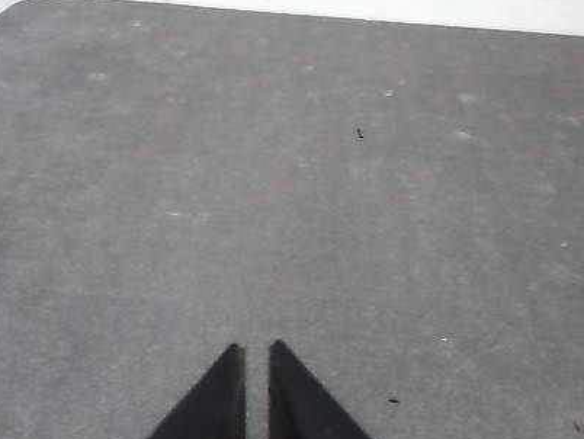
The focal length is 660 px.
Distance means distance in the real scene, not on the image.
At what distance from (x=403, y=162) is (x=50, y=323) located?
0.835 ft

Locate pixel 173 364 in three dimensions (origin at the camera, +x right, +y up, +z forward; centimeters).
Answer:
(-5.0, -6.1, 27.8)

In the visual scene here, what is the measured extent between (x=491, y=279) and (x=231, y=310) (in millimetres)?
137

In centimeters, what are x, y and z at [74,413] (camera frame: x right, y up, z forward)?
(-8.4, -7.5, 25.2)

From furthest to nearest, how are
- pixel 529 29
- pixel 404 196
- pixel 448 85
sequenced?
1. pixel 529 29
2. pixel 448 85
3. pixel 404 196

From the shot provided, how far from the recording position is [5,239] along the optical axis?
0.34 m

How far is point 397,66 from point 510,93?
100 millimetres

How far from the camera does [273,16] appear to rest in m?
0.69

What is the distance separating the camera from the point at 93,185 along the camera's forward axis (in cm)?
38.7

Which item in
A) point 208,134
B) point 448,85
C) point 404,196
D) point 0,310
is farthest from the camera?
point 448,85

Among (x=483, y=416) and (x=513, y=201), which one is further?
(x=513, y=201)

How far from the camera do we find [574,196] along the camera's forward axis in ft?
1.40

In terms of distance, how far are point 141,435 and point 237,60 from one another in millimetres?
398

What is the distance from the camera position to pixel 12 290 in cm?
30.6

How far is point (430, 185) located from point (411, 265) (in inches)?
3.52

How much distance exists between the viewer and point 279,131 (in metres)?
0.47

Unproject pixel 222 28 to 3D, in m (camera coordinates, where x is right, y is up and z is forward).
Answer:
(-0.069, 0.190, 0.649)

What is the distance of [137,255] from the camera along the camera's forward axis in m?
0.34

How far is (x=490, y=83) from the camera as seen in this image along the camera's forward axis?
1.895 feet

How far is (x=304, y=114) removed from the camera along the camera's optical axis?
0.49 metres

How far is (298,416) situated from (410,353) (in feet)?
0.70

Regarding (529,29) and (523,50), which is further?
(529,29)
